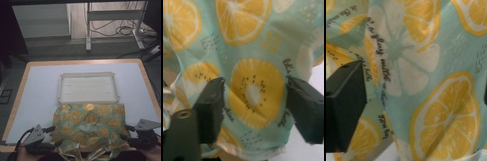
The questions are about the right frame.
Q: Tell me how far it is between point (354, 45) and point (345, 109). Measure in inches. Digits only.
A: 3
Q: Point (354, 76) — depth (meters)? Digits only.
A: 0.09
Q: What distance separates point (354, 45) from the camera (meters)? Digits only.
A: 0.14
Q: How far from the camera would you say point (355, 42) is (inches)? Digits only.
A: 6
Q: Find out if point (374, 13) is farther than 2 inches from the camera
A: Yes.
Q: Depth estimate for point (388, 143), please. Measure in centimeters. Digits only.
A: 16
